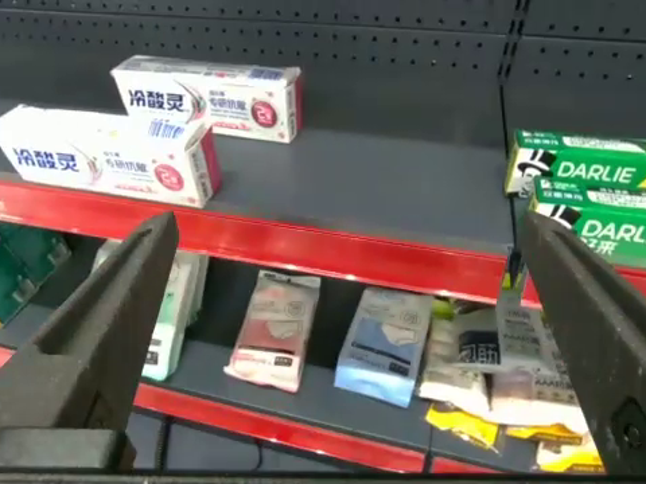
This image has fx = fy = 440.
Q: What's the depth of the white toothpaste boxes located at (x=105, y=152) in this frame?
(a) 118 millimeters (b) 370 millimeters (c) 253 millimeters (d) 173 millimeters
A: b
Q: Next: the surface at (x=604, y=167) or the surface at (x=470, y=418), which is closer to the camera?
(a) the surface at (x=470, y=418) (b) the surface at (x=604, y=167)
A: b
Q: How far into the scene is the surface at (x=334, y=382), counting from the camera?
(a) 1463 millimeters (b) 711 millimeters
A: b
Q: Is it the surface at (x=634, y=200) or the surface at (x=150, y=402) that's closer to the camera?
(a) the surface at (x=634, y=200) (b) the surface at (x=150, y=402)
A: a
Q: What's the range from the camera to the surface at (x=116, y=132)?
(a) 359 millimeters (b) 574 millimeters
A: a
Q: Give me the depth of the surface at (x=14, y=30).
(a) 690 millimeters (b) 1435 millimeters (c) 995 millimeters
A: a
